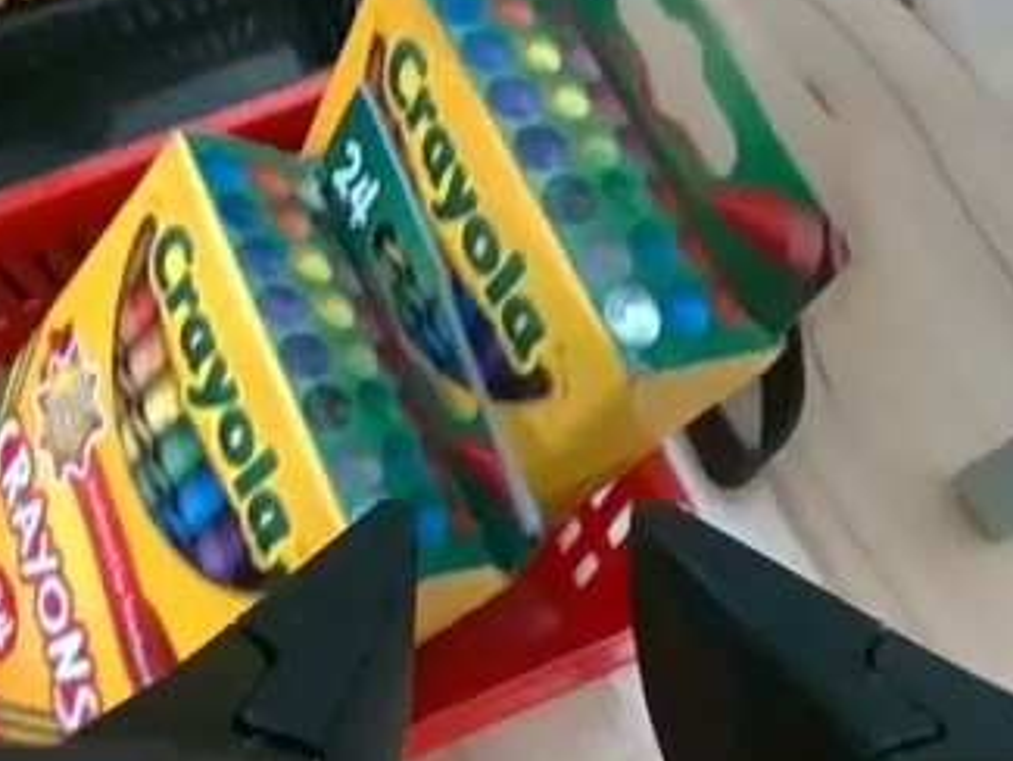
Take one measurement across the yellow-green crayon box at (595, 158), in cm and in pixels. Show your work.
True size ≈ 4.3 cm
Endpoints: (440, 250), (738, 75)
Size in the image = sqrt((738 - 440)^2 + (250 - 75)^2) = 346 px
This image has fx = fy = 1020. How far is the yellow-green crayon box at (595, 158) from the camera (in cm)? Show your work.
Depth = focal length * true size / size in the image = 1020 * 4.3 / 346 = 12.7 cm
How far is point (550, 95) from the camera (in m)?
0.132
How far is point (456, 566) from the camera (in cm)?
12.4
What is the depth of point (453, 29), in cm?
13.3
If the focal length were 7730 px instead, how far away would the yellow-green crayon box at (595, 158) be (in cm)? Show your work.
Depth = focal length * true size / size in the image = 7730 * 4.3 / 346 = 96.1 cm
